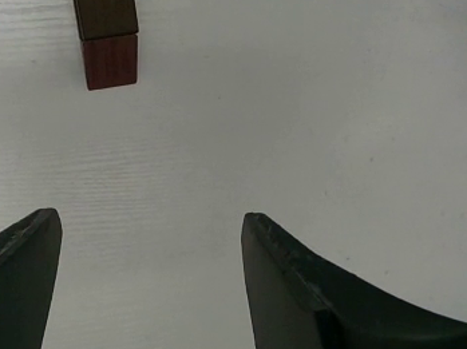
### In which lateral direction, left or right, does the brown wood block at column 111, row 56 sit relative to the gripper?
Left.

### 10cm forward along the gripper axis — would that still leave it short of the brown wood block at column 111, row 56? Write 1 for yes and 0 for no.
1

